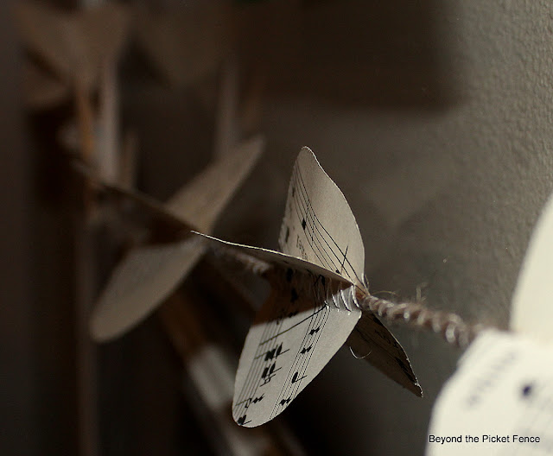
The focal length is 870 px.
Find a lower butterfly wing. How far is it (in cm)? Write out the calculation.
Location: (143, 285)
Edges: (91, 333), (195, 237)
Span in pixels = √((195 - 91)² + (333 - 237)²) = 142 px
Physical span ≈ 3.8 cm
Distance = focal length × physical span / span in pixels = 870 × 3.8 / 142 = 23.3 cm
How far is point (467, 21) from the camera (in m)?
0.176
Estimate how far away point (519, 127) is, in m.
0.161
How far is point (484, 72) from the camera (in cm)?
17.1
